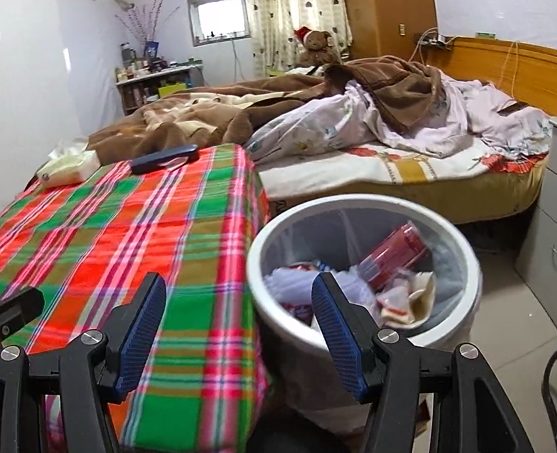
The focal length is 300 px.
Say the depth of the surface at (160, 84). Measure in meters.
2.290

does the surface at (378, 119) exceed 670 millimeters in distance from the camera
yes

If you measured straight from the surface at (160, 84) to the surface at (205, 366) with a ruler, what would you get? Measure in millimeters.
2696

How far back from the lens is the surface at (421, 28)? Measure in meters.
1.632

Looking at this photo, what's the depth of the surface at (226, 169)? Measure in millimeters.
509

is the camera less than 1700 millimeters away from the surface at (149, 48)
no

